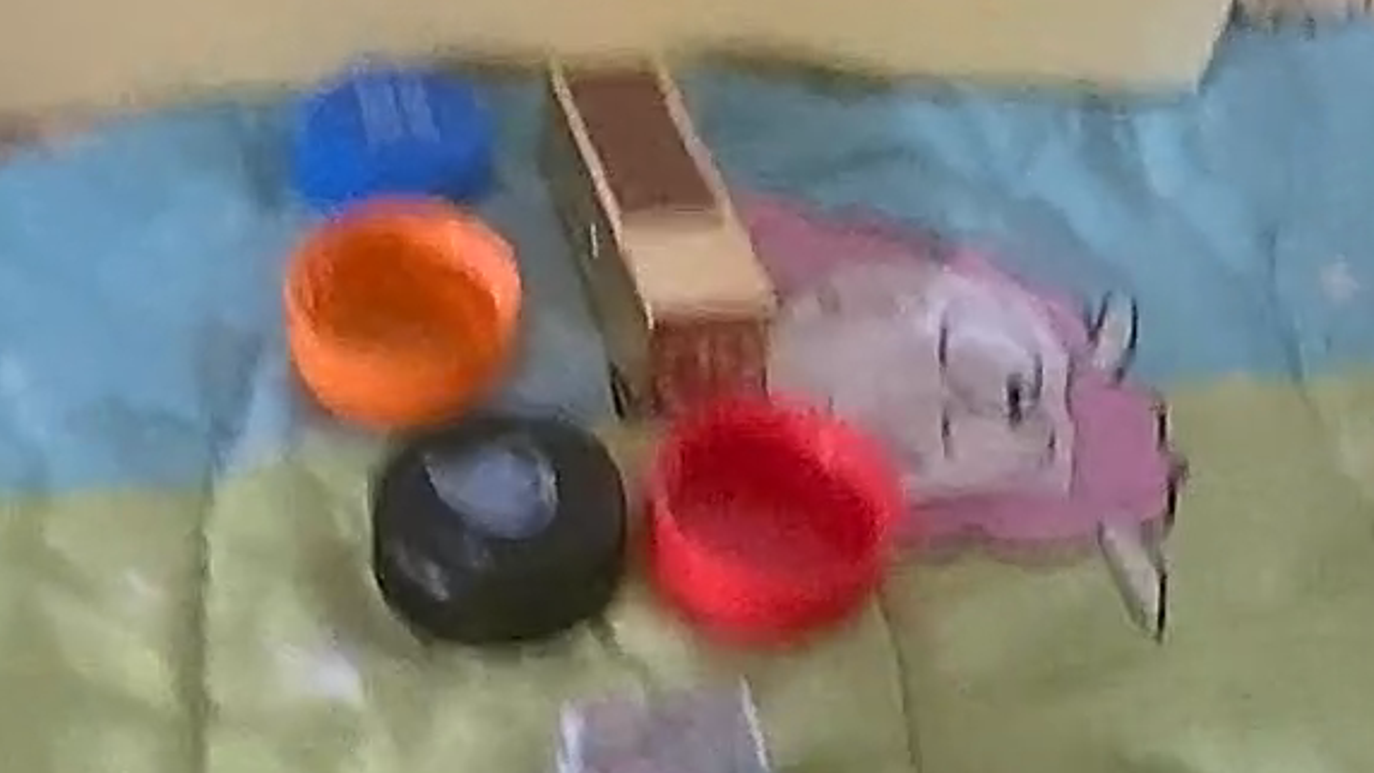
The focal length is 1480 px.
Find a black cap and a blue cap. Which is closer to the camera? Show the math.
Black cap: at (498, 524), depth: about 16.2 cm
Blue cap: at (395, 135), depth: about 20.6 cm
Depths: 16.2 < 20.6
Closer: black cap
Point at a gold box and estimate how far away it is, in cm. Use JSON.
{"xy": [654, 226], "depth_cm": 19.5}
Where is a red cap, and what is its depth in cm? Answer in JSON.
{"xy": [772, 512], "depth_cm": 18.4}
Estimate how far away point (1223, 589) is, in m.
0.189
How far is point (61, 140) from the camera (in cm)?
21.2
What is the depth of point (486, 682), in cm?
16.1
